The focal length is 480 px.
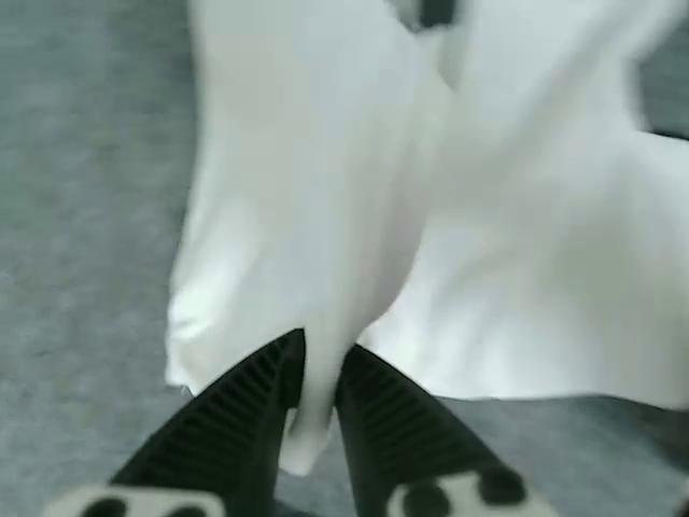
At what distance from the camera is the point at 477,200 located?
0.699 feet

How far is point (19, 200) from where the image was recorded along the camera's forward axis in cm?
26.1

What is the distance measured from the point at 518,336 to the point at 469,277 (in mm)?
37

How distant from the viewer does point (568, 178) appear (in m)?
0.209

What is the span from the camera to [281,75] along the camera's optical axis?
0.207 m

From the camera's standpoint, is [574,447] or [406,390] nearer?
[406,390]

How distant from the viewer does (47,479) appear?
1.029 ft

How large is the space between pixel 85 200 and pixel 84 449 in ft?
0.513

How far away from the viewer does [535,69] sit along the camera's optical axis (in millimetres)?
196

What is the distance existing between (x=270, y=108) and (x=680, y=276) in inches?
7.60

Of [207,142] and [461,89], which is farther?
[207,142]

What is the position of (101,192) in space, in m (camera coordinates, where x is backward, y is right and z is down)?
(-0.251, -0.124, -0.035)

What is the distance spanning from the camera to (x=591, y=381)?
0.757 ft

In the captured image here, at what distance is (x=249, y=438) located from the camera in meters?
0.092

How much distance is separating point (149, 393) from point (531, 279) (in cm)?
21.6

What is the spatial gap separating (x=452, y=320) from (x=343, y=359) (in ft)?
0.405

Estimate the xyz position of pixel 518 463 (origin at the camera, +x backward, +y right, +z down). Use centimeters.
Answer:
(-25.1, 9.0, 10.5)

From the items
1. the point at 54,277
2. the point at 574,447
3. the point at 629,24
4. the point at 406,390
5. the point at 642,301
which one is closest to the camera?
the point at 406,390

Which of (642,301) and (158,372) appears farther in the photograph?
(158,372)

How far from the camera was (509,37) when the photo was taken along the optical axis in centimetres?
19.7

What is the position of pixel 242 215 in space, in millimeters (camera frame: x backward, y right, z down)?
(-227, -47, -21)

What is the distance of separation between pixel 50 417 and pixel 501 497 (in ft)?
1.015

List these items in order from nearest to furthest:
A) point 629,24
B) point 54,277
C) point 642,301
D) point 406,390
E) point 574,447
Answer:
point 406,390
point 629,24
point 642,301
point 574,447
point 54,277
